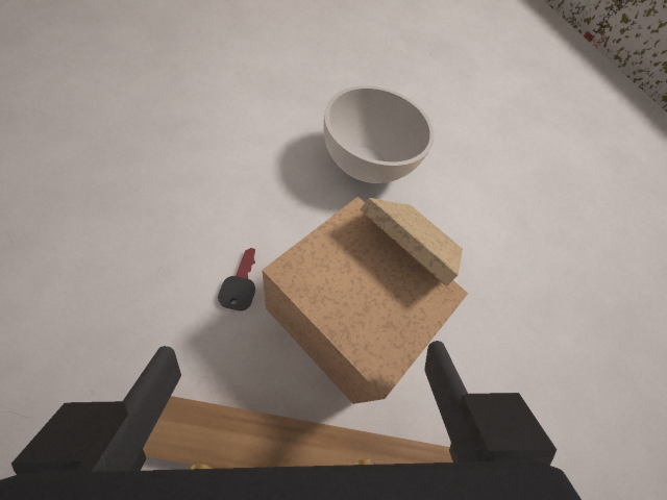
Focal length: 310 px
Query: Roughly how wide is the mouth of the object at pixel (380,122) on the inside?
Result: Roughly 3 inches
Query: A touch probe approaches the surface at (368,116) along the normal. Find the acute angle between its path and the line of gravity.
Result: Roughly 63°
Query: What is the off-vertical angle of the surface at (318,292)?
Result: Roughly 90°
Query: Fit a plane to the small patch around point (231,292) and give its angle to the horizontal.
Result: Roughly 0°
